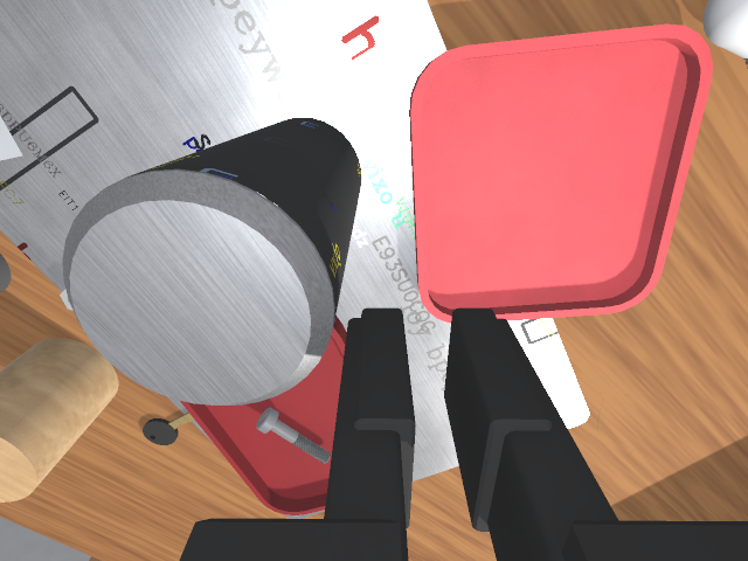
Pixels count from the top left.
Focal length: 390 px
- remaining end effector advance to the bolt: 0.12m
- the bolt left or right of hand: left
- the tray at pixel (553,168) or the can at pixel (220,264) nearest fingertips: the can
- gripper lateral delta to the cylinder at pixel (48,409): 0.18m to the left
